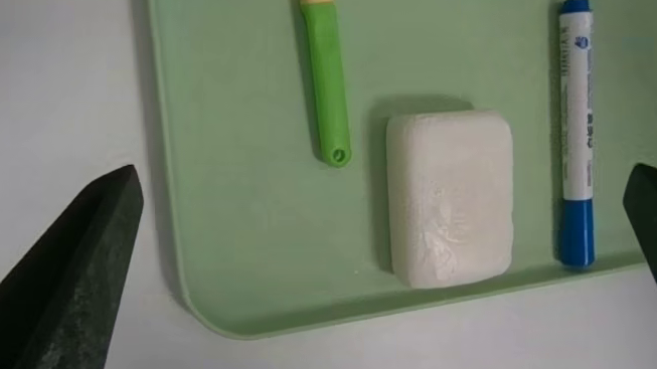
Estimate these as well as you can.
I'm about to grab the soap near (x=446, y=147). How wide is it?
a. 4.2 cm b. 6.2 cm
b
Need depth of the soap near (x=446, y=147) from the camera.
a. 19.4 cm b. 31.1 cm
b
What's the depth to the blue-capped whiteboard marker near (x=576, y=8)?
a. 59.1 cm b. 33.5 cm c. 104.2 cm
b
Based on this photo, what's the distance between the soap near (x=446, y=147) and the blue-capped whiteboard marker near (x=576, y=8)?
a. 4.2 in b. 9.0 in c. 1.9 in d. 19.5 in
a
